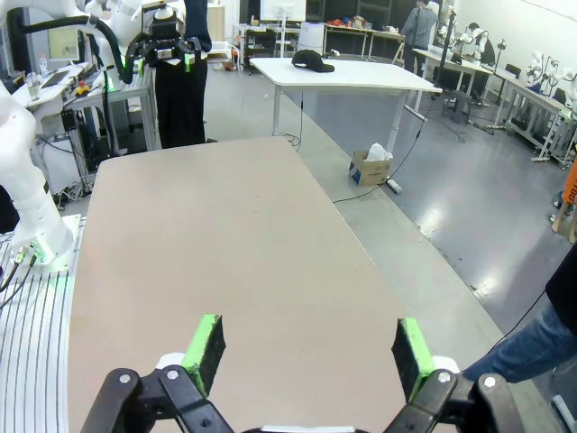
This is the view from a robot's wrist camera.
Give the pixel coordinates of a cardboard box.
(370,167)
